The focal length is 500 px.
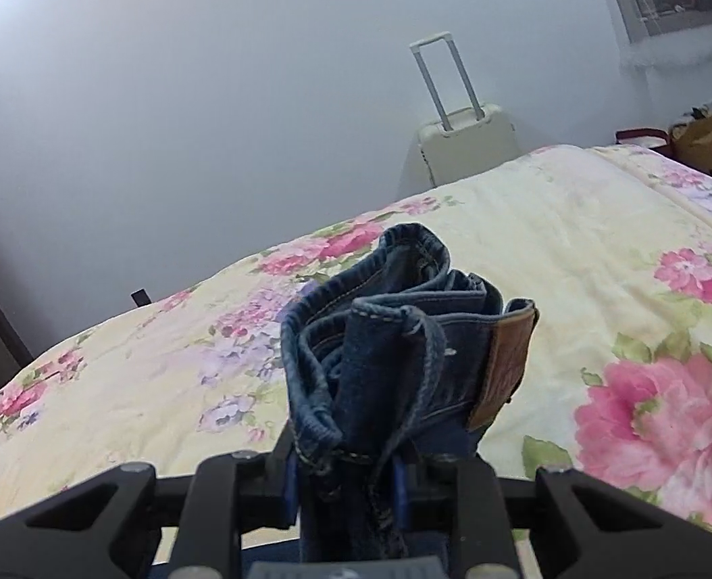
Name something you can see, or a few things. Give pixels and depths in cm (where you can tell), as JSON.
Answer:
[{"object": "floral bedspread", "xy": [655, 236], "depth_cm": 52.6}, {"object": "bunched waistband", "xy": [404, 332]}]

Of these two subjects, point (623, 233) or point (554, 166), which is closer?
point (623, 233)

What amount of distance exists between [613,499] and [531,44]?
2.14m

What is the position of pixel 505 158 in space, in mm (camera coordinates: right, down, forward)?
(576, -507, 1851)

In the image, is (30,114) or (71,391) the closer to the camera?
(71,391)

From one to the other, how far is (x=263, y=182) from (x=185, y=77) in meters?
0.56

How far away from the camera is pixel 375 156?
203.2cm

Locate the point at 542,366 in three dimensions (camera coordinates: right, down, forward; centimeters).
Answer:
(17.5, 7.1, 45.0)

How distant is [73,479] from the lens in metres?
0.61

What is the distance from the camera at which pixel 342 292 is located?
0.490 feet

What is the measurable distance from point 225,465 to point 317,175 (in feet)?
6.70

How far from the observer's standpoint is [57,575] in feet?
0.16

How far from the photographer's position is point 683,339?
1.225ft

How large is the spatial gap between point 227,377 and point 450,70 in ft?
5.00

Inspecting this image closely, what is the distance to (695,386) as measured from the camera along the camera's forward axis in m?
0.34

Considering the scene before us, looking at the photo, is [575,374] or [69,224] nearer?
[575,374]

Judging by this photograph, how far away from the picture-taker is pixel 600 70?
1854 mm

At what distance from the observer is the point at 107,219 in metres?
2.13
